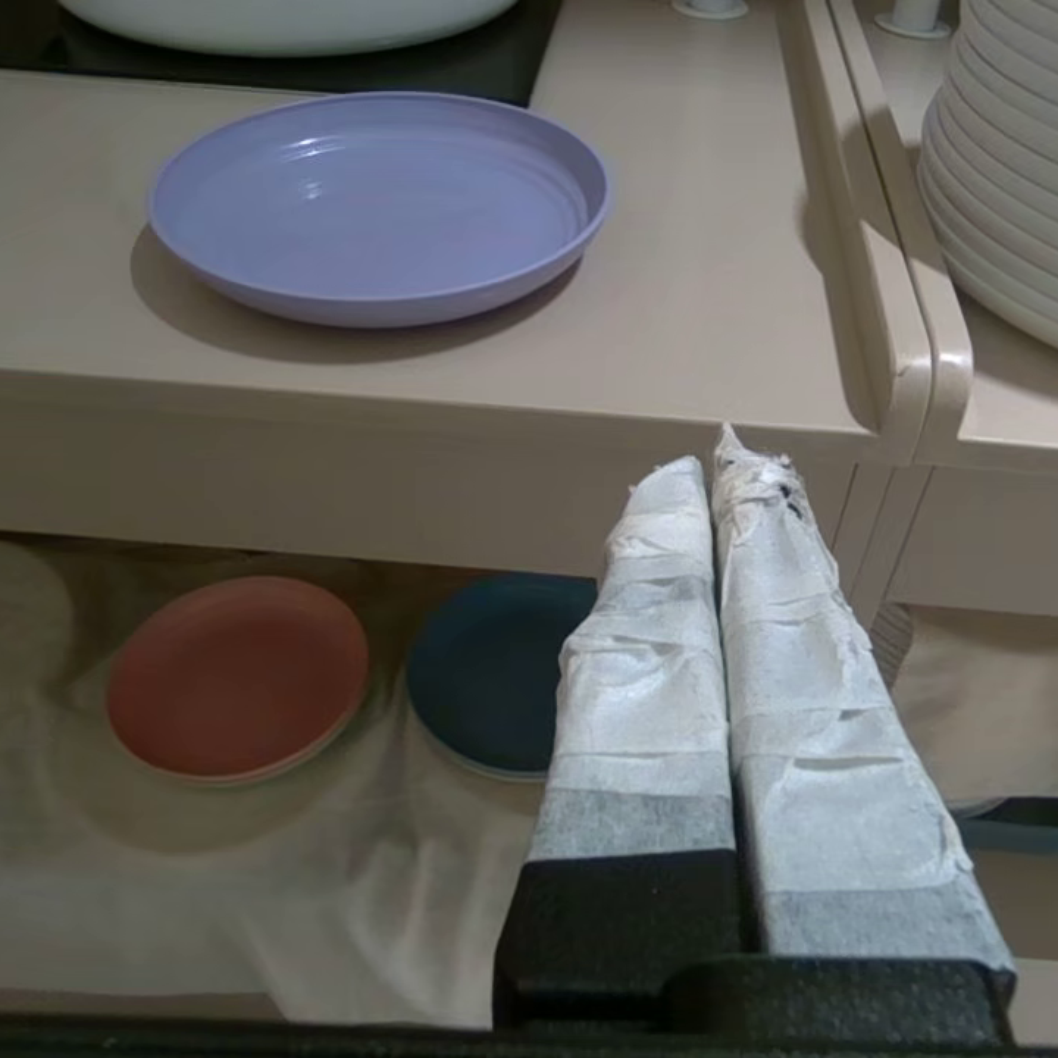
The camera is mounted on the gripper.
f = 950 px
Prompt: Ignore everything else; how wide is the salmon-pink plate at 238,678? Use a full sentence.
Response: Width-wise, the salmon-pink plate at 238,678 comes in at 19.2 cm.

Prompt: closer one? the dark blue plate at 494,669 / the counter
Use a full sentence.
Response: Looking at the dark blue plate at 494,669 and the counter, the camera sits closer to the counter.

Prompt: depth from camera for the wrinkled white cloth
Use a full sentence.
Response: Along the camera's viewing axis, the wrinkled white cloth is 67.2 cm out.

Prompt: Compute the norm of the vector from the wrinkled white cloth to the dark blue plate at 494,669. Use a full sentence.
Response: The actual distance between the wrinkled white cloth and the dark blue plate at 494,669 is close to 18.4 cm.

